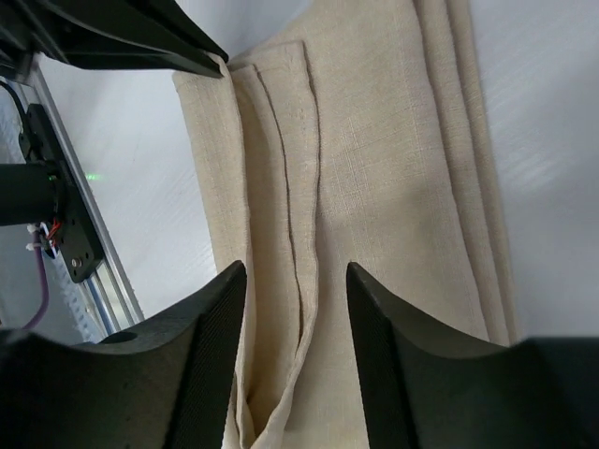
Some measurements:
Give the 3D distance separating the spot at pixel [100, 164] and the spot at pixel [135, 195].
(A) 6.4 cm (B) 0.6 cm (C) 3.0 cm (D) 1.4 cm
(A) 6.4 cm
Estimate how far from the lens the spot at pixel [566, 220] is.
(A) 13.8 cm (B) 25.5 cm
(A) 13.8 cm
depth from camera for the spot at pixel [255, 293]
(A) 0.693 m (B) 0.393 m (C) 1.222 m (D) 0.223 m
(D) 0.223 m
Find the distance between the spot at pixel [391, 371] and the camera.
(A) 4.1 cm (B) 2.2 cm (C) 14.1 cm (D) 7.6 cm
(D) 7.6 cm
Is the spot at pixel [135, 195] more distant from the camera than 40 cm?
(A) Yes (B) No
(B) No
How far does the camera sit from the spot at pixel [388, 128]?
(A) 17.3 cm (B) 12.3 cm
(A) 17.3 cm
